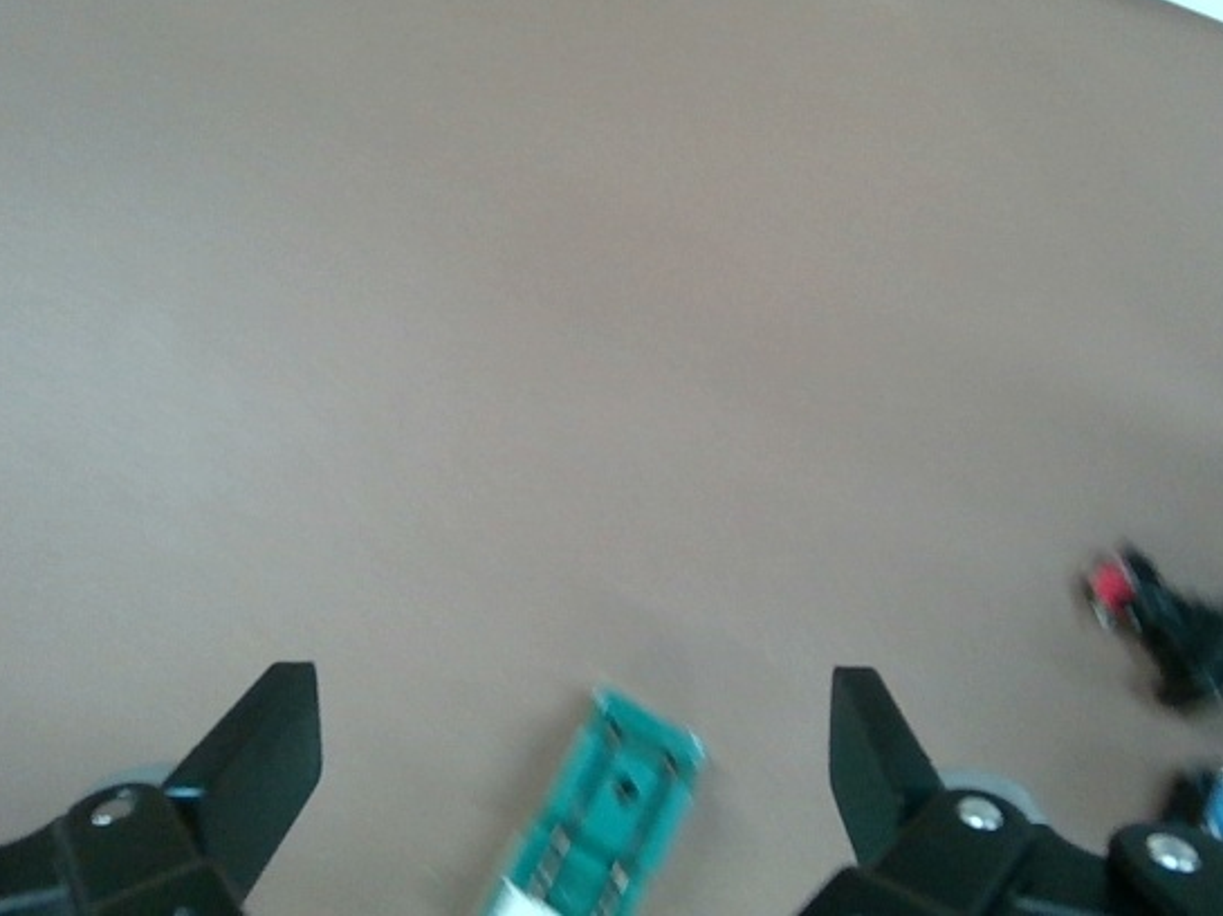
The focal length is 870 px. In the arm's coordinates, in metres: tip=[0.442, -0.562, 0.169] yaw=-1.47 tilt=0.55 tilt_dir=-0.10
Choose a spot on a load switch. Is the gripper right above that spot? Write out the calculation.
Load switch: pixel (611, 816)
Spot straight below the gripper: (549, 761)
Offset right in the picture ≈ 0.019 m
Offset up in the picture ≈ -0.019 m
Picture right, in the arm's axes = (cos(yaw), sin(yaw)) = (cos(-1.47), sin(-1.47)) = (0.101, -0.995)
Picture up, in the arm's axes = (-sin(yaw), cos(yaw)) = (0.995, 0.101)
Move = offset right · picture right + offset up · picture up = 0.019 · (0.101, -0.995) + (-0.019) · (0.995, 0.101) = (-0.017, -0.021) m
Target = tip + move = (0.442, -0.562) + (-0.017, -0.021) = (0.425, -0.583) m
Distance to move = √((-0.017)² + (-0.021)²) = 0.027 m
Lined up (within 0.02 m)? 0.027 ≥ 0.02, so no
